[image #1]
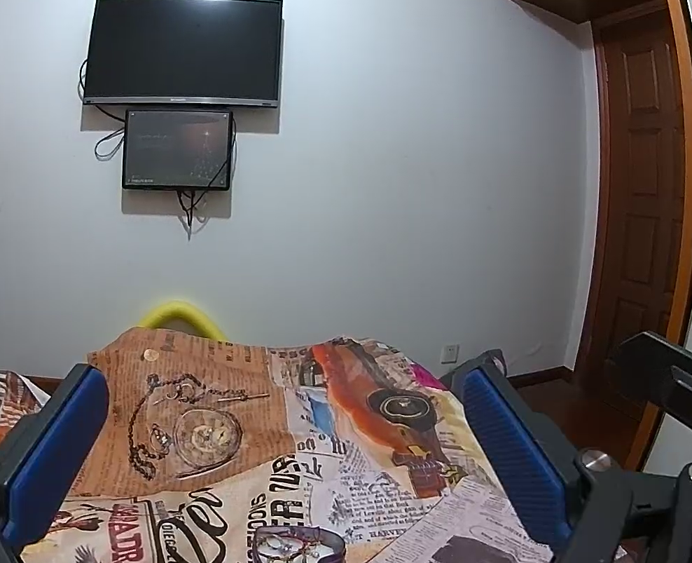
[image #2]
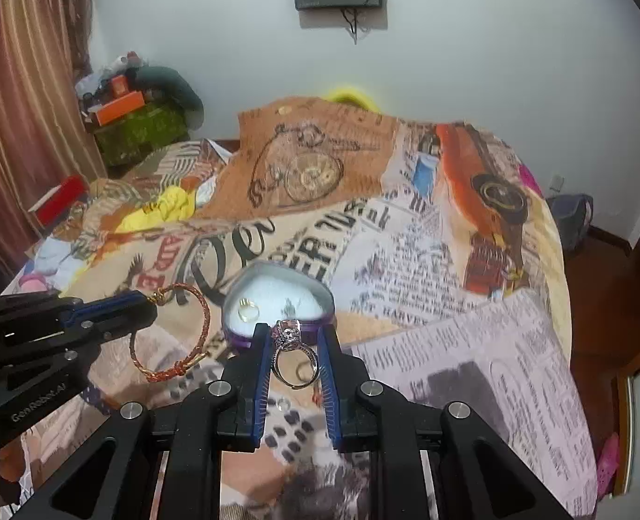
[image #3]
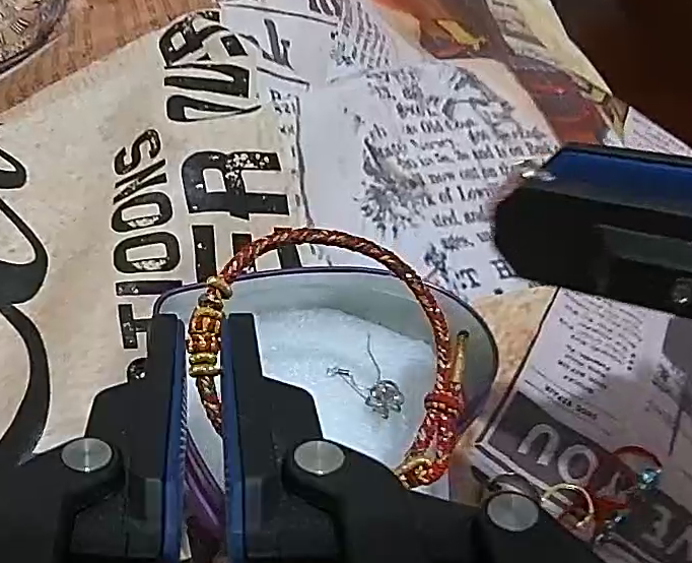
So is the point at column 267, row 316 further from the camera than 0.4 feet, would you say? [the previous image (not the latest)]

yes

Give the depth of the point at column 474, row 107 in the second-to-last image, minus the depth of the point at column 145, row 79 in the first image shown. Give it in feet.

-0.6 feet

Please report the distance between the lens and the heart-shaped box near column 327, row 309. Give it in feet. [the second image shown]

around 0.8 feet

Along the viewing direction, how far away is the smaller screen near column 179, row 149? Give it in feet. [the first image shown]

around 4.5 feet

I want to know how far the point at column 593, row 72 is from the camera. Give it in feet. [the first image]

around 6.2 feet

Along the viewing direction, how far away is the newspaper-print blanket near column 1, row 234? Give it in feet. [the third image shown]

around 0.7 feet

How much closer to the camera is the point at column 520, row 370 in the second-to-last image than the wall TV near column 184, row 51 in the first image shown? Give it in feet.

3.6 feet

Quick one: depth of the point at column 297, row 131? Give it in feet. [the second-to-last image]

around 2.0 feet

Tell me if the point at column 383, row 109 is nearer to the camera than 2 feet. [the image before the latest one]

no

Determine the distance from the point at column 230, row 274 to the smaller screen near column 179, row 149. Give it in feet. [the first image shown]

around 1.7 feet

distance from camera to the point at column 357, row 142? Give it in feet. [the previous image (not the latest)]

around 2.0 feet

